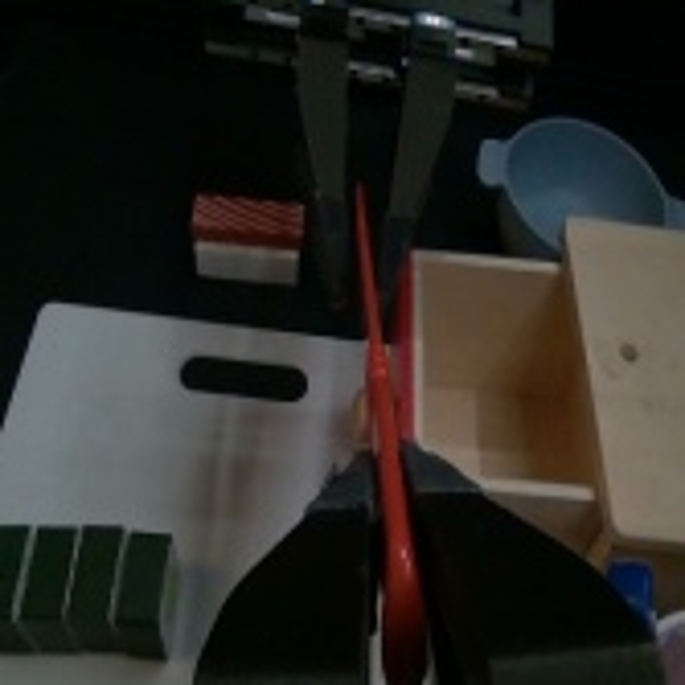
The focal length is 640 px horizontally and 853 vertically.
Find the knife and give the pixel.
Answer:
[379,412]

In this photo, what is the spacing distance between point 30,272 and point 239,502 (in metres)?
0.192

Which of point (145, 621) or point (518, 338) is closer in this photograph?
point (145, 621)

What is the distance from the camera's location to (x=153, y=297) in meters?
0.429

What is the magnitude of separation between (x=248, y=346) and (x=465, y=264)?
0.152m

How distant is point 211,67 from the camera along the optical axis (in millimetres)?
557

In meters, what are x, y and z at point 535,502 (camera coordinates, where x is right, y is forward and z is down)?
(0.082, 0.267, 0.051)

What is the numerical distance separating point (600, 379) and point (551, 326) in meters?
0.080

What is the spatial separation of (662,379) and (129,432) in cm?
28.6

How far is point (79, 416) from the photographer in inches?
14.94

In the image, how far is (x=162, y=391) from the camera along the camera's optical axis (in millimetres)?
393

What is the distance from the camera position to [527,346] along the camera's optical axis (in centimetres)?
36.8

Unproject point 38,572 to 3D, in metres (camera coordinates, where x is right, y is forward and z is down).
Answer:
(-0.141, 0.295, 0.080)

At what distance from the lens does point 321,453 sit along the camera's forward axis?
0.382 metres

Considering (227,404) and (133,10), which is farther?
(133,10)

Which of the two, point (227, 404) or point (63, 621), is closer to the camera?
point (63, 621)

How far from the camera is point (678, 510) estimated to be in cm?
24.6

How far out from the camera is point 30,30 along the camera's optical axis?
0.559 meters
